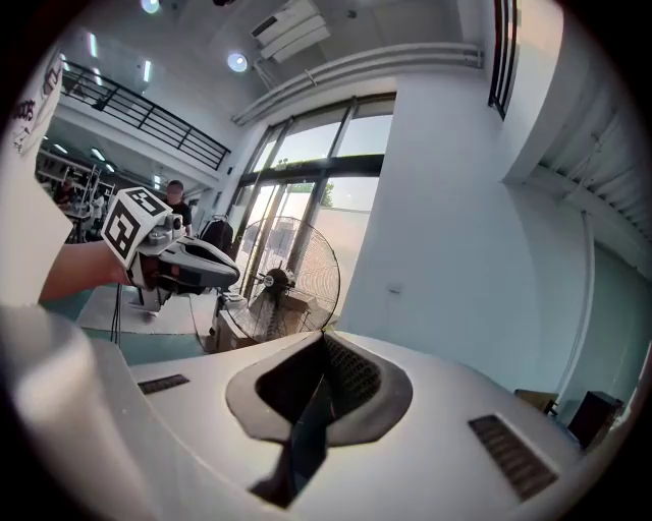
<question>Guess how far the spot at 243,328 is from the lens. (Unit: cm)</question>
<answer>About 119.4 cm</answer>
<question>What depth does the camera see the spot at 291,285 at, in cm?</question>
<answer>About 93.2 cm</answer>
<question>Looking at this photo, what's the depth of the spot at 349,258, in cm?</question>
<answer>About 175.7 cm</answer>
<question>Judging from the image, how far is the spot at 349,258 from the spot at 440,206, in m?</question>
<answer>About 1.059 m</answer>
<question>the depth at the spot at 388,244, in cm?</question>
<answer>About 123.9 cm</answer>
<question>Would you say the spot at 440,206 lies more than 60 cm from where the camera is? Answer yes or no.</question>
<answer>Yes</answer>
